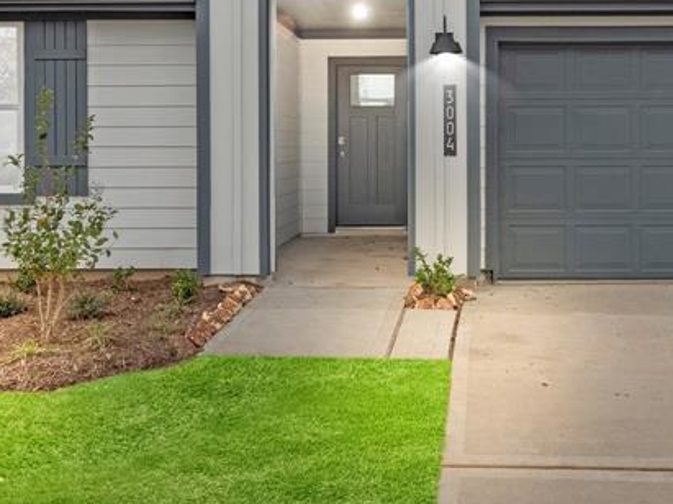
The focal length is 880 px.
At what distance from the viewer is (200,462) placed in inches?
181

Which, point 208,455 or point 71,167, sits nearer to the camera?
point 208,455

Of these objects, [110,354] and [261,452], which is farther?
[110,354]

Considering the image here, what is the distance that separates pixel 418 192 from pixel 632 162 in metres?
2.33

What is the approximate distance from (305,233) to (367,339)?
252 inches

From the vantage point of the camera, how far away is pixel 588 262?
919cm

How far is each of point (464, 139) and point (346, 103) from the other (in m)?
4.44

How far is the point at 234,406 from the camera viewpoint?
5.40 metres

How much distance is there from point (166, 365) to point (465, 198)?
3.76 metres

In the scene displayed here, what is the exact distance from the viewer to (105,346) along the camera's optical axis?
677cm

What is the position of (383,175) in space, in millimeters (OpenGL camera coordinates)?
(730, 1156, -13096)

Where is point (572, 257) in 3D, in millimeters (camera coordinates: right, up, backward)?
(2502, -50, -9199)

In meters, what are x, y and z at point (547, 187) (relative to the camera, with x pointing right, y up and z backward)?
(2.24, 0.69, -9.12)

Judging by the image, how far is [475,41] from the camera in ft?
28.4

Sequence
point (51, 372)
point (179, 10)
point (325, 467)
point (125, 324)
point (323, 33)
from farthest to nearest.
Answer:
point (323, 33), point (179, 10), point (125, 324), point (51, 372), point (325, 467)

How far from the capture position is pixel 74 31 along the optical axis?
9.32 m

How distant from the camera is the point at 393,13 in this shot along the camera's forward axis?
1033 cm

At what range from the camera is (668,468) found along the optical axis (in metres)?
4.33

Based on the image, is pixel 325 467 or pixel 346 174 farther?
pixel 346 174

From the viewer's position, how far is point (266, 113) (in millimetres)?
8896

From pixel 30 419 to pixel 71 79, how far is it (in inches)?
196

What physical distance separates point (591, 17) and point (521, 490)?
611 centimetres

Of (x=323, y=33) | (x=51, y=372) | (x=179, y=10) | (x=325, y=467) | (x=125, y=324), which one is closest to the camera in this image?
(x=325, y=467)
